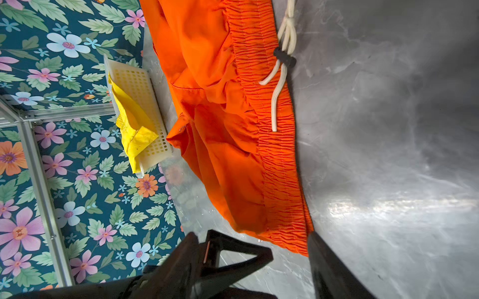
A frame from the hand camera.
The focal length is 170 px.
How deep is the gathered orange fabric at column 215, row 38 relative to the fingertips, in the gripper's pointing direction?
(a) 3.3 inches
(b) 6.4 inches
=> b
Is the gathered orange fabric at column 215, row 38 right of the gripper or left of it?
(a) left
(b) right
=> a
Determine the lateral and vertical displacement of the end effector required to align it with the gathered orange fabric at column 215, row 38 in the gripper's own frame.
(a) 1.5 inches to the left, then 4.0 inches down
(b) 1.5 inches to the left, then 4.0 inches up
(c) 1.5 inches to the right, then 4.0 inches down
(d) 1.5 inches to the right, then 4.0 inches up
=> b
